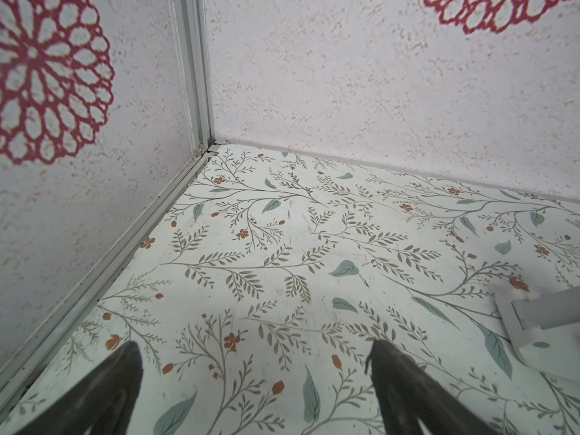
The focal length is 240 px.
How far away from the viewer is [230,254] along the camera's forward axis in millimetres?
257

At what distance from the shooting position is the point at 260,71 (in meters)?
0.40

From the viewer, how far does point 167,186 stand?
39.3cm

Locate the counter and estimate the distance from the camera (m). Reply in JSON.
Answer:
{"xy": [271, 245], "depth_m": 0.273}

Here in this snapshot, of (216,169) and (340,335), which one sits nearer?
(340,335)

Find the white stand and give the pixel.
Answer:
(565, 330)

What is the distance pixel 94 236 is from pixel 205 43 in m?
0.33

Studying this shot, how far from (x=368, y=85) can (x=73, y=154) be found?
0.40 metres

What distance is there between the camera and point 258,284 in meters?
0.24

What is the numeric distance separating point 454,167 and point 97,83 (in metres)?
0.52

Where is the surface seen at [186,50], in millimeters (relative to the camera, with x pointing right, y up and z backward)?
(-168, 253, -373)

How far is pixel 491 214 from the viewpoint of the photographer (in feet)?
1.17

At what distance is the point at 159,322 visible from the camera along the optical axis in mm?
198

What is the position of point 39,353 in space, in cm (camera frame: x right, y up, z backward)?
(-19.8, -10.1, -16.8)

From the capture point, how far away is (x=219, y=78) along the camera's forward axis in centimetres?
41.4

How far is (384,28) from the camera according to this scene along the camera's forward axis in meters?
0.35

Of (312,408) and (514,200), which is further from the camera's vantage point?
(514,200)

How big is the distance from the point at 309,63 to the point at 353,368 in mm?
381

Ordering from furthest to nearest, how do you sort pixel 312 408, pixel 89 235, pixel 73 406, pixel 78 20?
pixel 89 235
pixel 78 20
pixel 312 408
pixel 73 406
